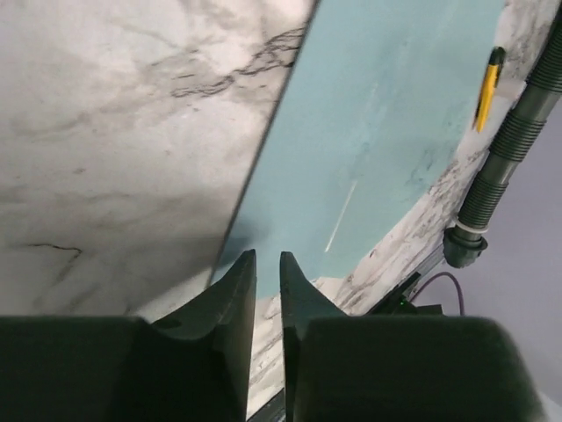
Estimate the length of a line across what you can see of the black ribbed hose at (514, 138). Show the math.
Real span ≈ 4.8 cm
Edges: (498, 130), (530, 146)
Span in the image = √((530 − 498)² + (146 − 130)²) = 36 px
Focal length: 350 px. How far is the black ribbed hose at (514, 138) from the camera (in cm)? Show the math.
Distance = focal length × real span / span in the image = 350 × 4.8 / 36 = 46.7 cm
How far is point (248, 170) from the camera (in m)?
0.132
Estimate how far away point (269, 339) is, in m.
0.244
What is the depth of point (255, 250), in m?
0.161
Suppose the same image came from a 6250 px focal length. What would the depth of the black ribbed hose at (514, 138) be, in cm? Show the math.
Distance = focal length × real span / span in the image = 6250 × 4.8 / 36 = 833.3 cm
